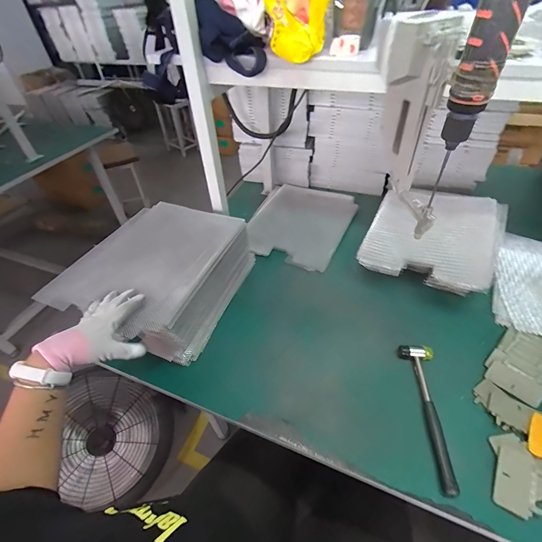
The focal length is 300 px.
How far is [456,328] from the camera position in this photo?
2.180ft

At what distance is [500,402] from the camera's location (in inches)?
20.61

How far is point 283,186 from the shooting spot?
1.06 meters

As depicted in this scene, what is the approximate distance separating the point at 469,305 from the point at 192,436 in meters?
1.08

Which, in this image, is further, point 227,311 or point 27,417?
point 227,311

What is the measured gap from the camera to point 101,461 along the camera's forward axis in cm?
90.5

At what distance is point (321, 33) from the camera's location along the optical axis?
48.8 centimetres

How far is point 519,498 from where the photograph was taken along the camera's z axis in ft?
1.43

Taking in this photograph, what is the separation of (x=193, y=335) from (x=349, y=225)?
550 millimetres

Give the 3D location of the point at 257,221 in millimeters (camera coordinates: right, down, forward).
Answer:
(-42, -152, 927)

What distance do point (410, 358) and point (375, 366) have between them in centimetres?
9.5

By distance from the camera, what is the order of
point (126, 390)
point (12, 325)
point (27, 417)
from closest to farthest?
1. point (27, 417)
2. point (126, 390)
3. point (12, 325)

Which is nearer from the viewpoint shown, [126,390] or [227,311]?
[227,311]

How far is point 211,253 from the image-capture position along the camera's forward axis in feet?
2.12

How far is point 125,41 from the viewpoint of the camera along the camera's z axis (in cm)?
221.7

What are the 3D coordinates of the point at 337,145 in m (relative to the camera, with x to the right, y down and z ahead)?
(0.210, -0.397, 0.948)

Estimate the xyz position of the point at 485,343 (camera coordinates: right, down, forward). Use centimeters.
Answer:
(45.1, 15.3, 63.0)

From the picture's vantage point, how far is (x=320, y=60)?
510mm

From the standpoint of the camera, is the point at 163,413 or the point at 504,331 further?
the point at 163,413

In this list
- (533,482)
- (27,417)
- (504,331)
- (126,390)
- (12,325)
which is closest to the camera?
(27,417)

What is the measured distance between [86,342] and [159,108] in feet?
8.05

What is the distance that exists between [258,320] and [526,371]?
51.9 centimetres

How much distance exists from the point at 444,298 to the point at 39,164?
1572 millimetres
